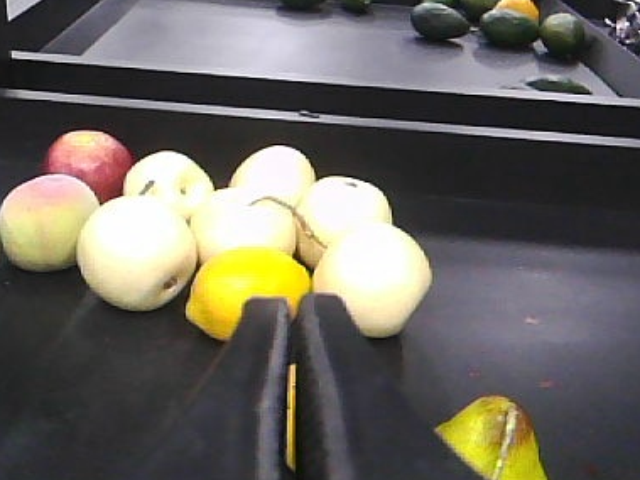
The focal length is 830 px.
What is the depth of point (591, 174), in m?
0.816
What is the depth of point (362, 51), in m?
1.289
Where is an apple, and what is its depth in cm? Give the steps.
Location: (135, 244)
Opposite edges: (95, 211), (177, 292)
Size in pixels = √((177 - 95)² + (292 - 211)²) = 115 px
Physical size ≈ 8.4 cm
Distance from the camera = focal length × physical size / size in pixels = 830 × 8.4 / 115 = 60.6 cm
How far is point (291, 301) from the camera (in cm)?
57.5
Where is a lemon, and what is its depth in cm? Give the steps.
Location: (245, 272)
Opposite edges: (186, 310), (299, 265)
Size in pixels = √((299 - 186)² + (310 - 265)²) = 122 px
Physical size ≈ 8.5 cm
Distance from the camera = focal length × physical size / size in pixels = 830 × 8.5 / 122 = 57.8 cm
